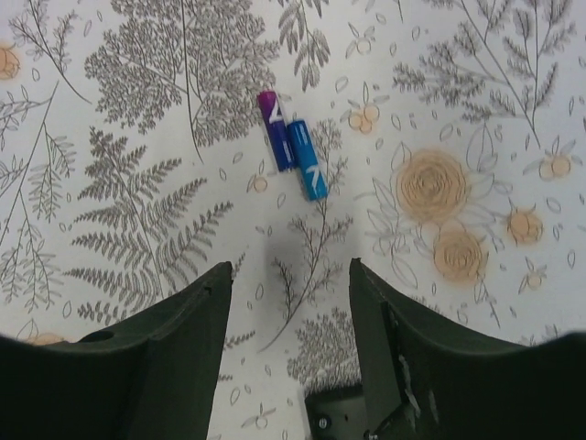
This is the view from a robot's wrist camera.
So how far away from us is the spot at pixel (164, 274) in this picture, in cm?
about 19.9 centimeters
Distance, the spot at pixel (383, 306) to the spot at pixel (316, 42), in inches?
about 6.2 inches
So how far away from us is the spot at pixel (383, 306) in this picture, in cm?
about 9.6 centimeters
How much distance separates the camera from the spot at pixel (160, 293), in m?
about 0.199 meters
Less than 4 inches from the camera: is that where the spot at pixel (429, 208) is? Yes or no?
no
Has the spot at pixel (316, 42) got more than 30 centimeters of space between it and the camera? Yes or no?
no
